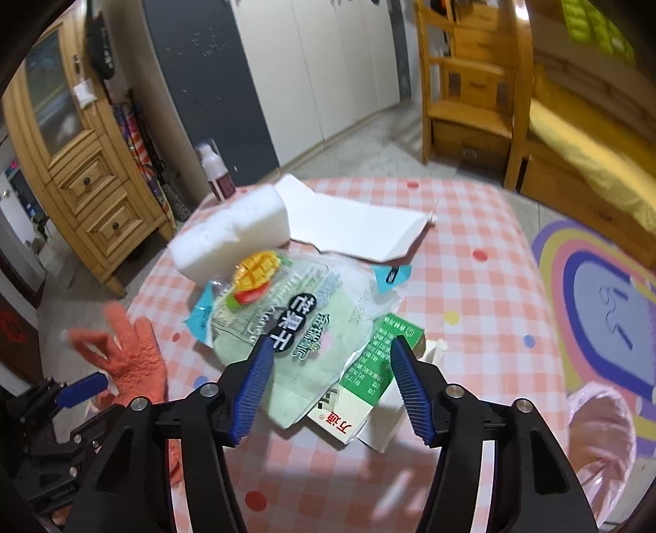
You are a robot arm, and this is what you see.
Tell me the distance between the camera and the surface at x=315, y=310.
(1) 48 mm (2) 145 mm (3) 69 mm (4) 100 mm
2
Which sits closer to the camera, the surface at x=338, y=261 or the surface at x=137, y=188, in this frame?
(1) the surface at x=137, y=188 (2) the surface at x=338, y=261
2
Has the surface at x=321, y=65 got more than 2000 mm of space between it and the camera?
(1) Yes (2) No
2
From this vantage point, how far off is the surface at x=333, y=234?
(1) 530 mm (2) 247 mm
2
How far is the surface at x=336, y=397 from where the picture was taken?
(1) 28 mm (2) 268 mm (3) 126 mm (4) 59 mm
3
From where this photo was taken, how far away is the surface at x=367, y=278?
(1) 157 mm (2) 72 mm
1
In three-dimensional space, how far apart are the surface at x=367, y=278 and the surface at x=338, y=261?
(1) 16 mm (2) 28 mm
2
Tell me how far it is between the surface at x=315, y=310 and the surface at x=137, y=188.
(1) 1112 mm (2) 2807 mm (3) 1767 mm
1
